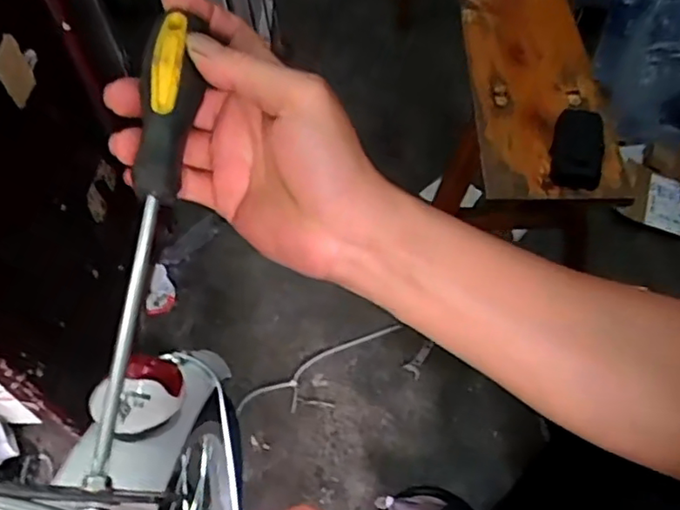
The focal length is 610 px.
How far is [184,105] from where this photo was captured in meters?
0.29

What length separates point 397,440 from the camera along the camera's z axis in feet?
2.95

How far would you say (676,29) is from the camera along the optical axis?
3.585 feet

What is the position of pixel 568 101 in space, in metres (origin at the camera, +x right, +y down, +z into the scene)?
(0.283, -0.190, 0.744)

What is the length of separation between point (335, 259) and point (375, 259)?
20mm

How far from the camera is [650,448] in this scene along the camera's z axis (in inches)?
11.98

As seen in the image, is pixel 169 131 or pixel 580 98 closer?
pixel 169 131

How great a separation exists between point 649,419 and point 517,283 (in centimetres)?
9.3

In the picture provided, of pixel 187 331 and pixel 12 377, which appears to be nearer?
pixel 12 377

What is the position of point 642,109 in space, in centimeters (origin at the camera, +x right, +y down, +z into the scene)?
(61.0, -29.3, 120.9)

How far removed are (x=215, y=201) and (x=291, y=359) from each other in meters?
0.67

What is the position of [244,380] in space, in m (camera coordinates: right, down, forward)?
(-0.154, 0.203, 0.983)

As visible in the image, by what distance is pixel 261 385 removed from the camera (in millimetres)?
971

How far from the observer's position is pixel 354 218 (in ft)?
0.96

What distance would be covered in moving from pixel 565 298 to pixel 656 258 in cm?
89.4

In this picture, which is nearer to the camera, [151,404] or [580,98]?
[151,404]

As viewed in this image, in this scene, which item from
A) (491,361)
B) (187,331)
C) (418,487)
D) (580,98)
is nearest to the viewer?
(491,361)

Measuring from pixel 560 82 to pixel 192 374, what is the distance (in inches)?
22.74

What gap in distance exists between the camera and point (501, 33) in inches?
32.58

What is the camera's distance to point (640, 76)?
1152 mm

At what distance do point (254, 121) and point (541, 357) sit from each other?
0.19m

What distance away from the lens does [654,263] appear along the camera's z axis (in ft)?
3.52

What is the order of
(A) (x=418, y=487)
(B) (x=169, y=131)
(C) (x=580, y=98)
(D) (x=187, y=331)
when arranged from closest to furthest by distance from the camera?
(B) (x=169, y=131) → (C) (x=580, y=98) → (A) (x=418, y=487) → (D) (x=187, y=331)
